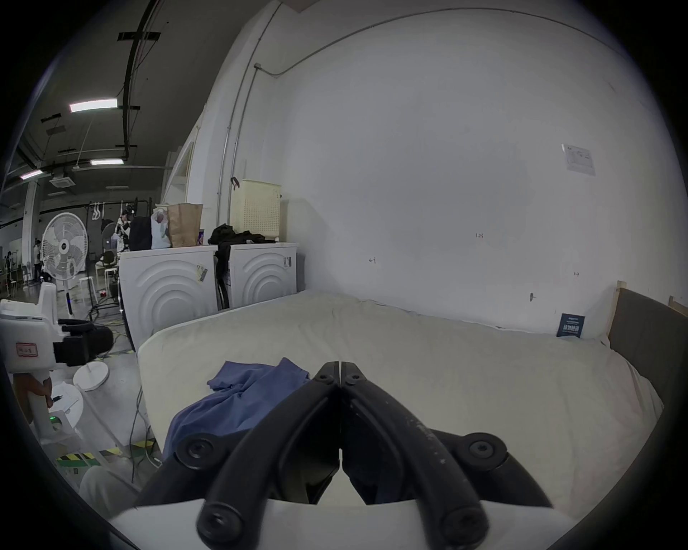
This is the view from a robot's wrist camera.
Determine whether pixel (245, 197) is located at a distance greater than 60 cm from the camera. Yes or no?
Answer: Yes.
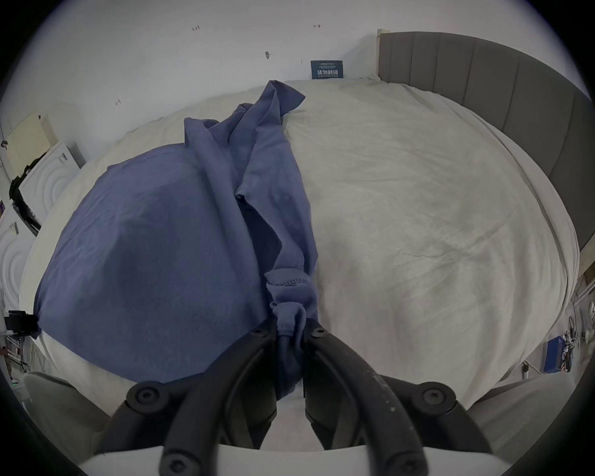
Determine whether pixel (221, 101) is located at a distance greater than 30 cm from the camera. Yes or no?
Answer: Yes.
